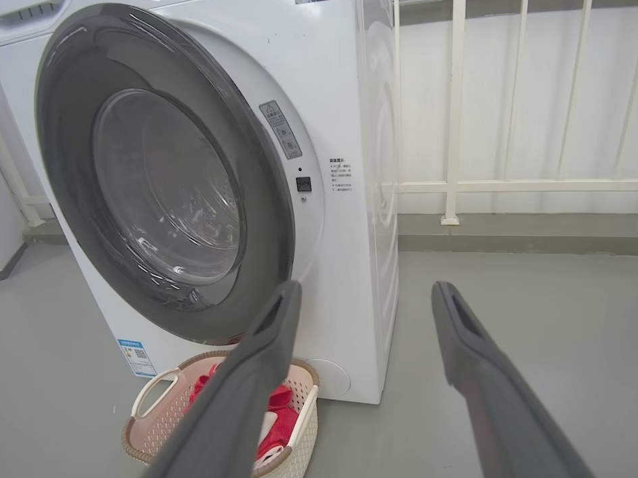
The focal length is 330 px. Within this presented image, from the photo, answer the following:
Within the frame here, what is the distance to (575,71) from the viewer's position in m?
1.11

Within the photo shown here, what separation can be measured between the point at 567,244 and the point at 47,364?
172.2cm

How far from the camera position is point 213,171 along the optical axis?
568 mm

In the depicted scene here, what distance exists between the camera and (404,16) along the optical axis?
1.20m

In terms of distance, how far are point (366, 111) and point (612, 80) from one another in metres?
1.24

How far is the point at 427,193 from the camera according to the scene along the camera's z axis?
144.5cm

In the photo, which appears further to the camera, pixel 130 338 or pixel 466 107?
pixel 466 107

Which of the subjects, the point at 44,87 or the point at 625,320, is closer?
the point at 44,87

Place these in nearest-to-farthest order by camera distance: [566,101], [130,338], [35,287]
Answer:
[130,338], [566,101], [35,287]

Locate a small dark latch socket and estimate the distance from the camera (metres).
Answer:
(304, 183), 0.509 metres

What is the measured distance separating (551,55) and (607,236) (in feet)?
2.24

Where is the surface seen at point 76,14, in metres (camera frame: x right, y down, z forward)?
(-0.294, -0.274, 0.440)

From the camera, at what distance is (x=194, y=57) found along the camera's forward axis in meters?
0.41

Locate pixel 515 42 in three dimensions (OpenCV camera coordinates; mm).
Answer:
(692, -697, 1131)

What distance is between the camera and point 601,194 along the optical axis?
1.23 meters

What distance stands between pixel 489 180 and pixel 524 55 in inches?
17.87

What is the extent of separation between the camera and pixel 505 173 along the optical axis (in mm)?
1266

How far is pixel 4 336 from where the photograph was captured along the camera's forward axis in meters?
1.15
